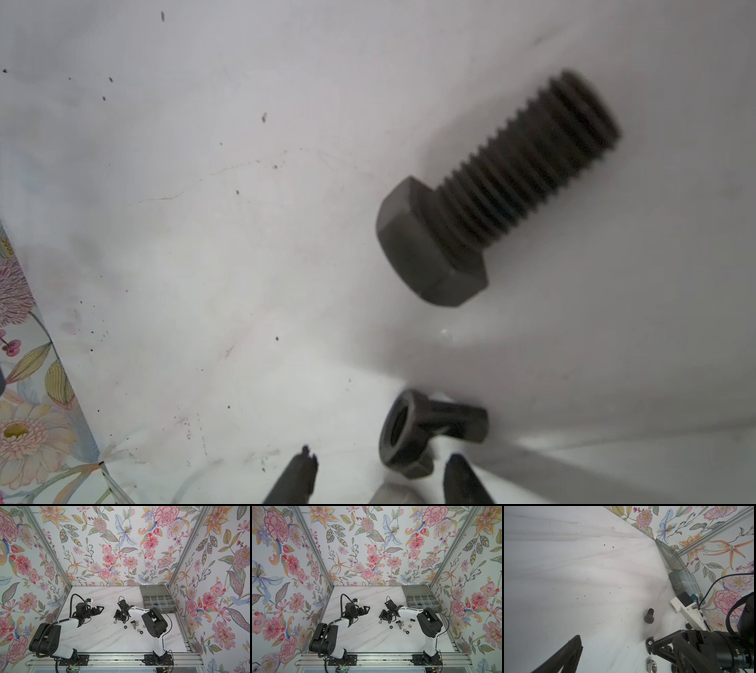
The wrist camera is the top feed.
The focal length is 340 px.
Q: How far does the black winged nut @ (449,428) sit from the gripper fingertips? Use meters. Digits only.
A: 0.025
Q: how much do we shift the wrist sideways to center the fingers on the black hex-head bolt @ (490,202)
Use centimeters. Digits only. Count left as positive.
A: -2.0
